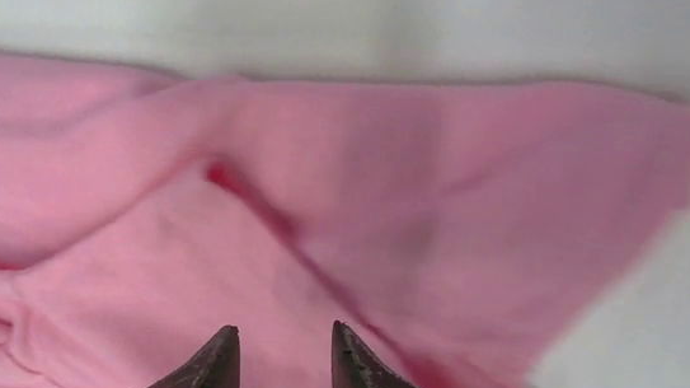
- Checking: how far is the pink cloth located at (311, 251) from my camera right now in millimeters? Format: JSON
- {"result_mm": 181}
